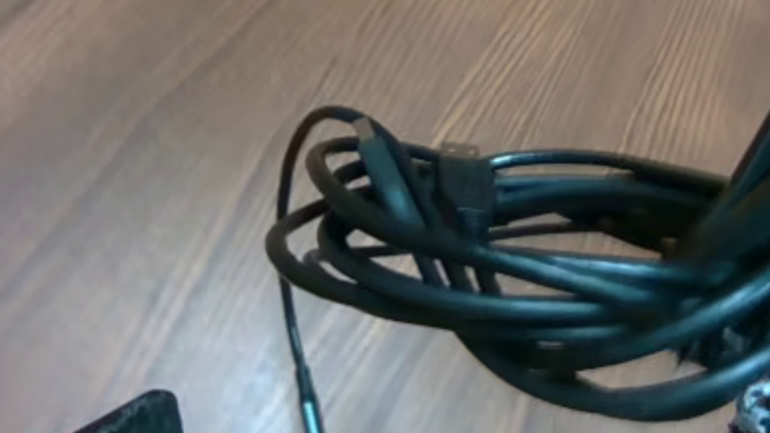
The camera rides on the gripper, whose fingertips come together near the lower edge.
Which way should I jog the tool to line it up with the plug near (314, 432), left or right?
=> Left, as far as I can tell.
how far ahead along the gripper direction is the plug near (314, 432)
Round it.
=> Roughly 28 cm ahead of the tips.
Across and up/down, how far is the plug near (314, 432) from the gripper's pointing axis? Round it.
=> Shift 11 cm to the left and 29 cm down.
